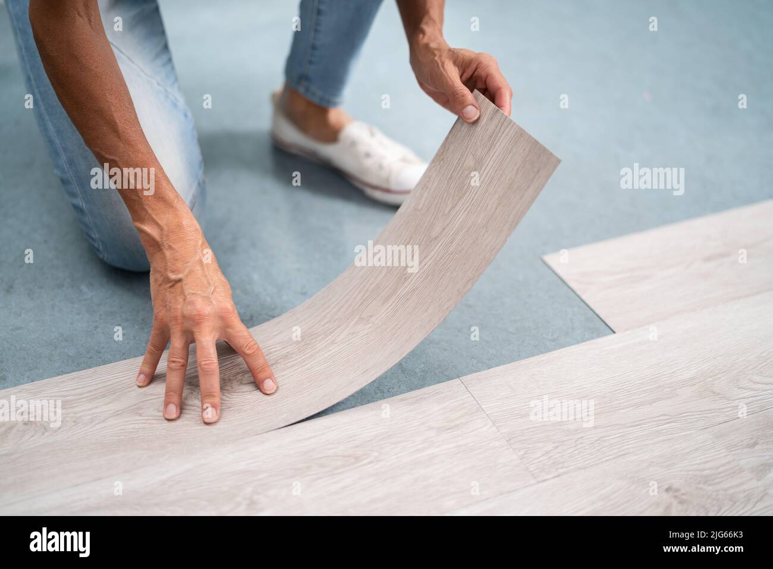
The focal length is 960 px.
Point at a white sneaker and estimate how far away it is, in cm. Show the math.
Pixel: (356, 157)
Edges: (271, 125), (418, 180)
Span in pixels = sqrt((418 - 271)^2 + (180 - 125)^2) = 157 px
Actual span ≈ 22.0 cm
Distance from the camera = focal length * actual span / span in pixels = 960 * 22.0 / 157 = 134.5 cm
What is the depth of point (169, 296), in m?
0.960
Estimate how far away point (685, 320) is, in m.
1.113
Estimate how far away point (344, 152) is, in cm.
135.8
